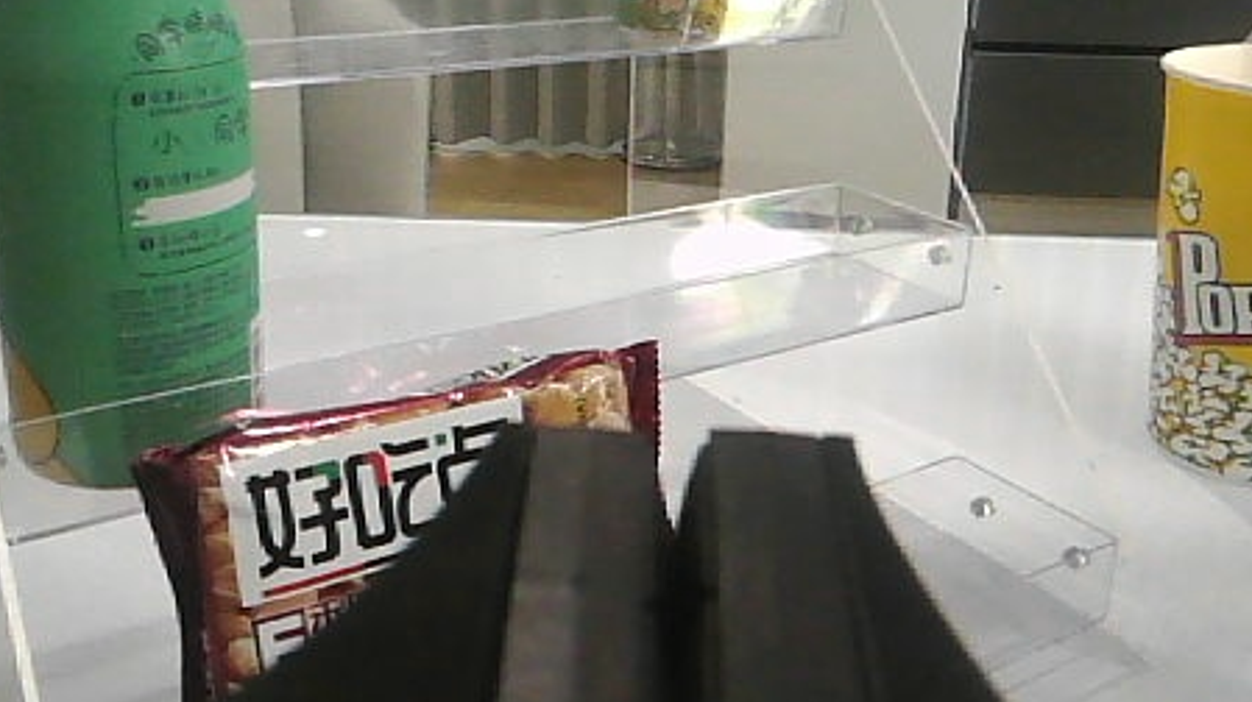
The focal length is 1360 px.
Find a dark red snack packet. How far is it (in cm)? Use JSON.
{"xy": [280, 513], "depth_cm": 33.0}
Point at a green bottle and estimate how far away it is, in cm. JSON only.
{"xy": [112, 96], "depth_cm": 33.1}
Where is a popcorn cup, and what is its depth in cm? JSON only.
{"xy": [1247, 318], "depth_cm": 58.1}
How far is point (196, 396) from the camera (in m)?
0.35
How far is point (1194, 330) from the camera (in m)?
0.60
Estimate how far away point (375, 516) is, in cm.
34.2
